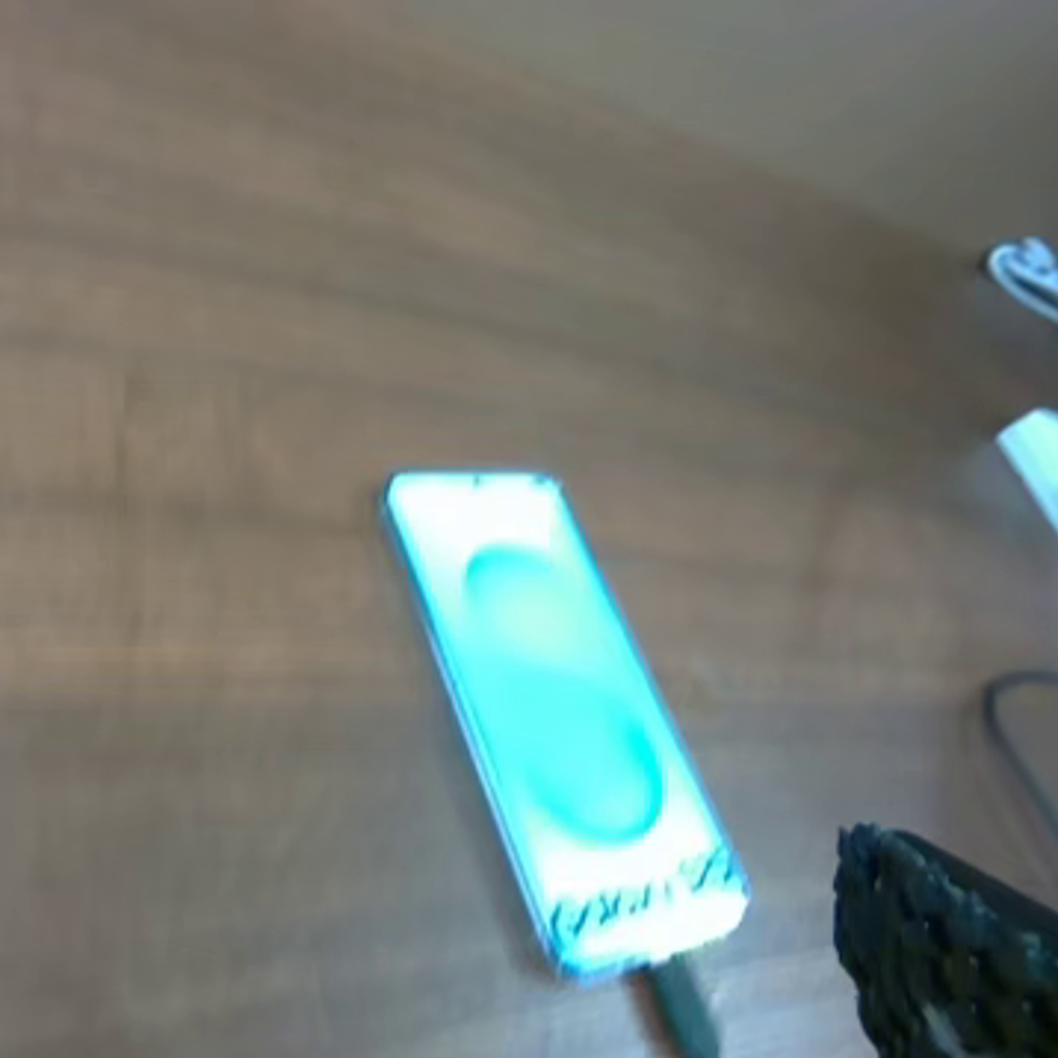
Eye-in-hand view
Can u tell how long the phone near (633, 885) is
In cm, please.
14.9
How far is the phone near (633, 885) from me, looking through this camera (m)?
0.249
